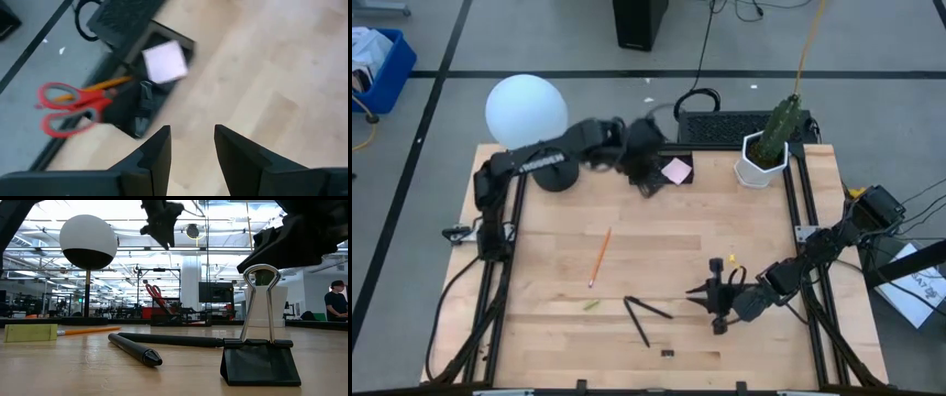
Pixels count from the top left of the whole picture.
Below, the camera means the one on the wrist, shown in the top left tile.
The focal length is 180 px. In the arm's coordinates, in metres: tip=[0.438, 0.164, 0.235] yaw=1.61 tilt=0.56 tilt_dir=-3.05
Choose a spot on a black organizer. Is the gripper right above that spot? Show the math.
Black organizer: at (136, 103)
Going straight down, the gripper lands at: (185, 135)
Error right in the image: about -0.094 m
Error up in the image: about 0.061 m
Image right, in the arm's axes = (cos(yaw), sin(yaw)) = (cos(1.61), sin(1.61)) = (-0.039, 0.999)
Image up, in the arm's axes = (-sin(yaw), cos(yaw)) = (-0.999, -0.039)
Move = error right * image right + error up * image up = -0.094 * (-0.039, 0.999) + 0.061 * (-0.999, -0.039) = (-0.057, -0.096) m
Goal = tip + move = (0.438, 0.164) + (-0.057, -0.096) = (0.381, 0.068) m
Length of the move = sqrt((-0.057)^2 + (-0.096)^2) = 0.112 m
Lined up (within 0.02 m)? 0.112 >= 0.02, so no
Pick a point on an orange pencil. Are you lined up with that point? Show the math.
Orange pencil: at (108, 83)
Going straight down, the gripper lands at: (185, 135)
Error right in the image: about -0.136 m
Error up in the image: about 0.091 m
Image right, in the arm's axes = (cos(yaw), sin(yaw)) = (cos(1.61), sin(1.61)) = (-0.039, 0.999)
Image up, in the arm's axes = (-sin(yaw), cos(yaw)) = (-0.999, -0.039)
Move = error right * image right + error up * image up = -0.136 * (-0.039, 0.999) + 0.091 * (-0.999, -0.039) = (-0.086, -0.139) m
Goal = tip + move = (0.438, 0.164) + (-0.086, -0.139) = (0.352, 0.025) m
Length of the move = sqrt((-0.086)^2 + (-0.139)^2) = 0.163 m
Lined up (within 0.02 m)? 0.163 >= 0.02, so no
